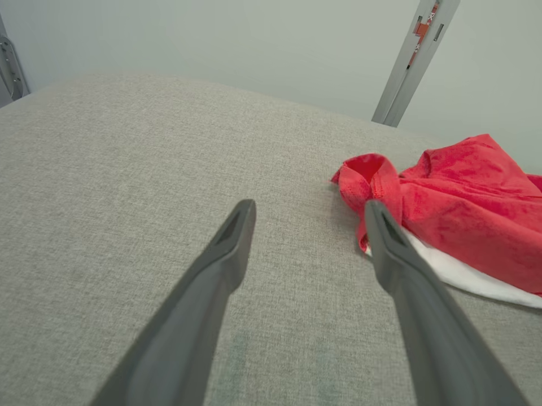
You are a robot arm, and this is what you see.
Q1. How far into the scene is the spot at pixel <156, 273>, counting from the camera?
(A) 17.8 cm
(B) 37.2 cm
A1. A

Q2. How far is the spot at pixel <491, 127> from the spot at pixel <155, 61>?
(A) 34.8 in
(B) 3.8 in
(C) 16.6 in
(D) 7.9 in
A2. A

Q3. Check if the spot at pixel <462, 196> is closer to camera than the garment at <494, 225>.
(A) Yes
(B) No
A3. B

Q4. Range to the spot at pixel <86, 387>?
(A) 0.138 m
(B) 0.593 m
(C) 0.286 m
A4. A

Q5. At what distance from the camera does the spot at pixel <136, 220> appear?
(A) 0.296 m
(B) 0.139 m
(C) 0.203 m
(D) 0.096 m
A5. C

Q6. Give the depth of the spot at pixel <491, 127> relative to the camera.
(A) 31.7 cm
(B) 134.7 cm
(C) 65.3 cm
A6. C

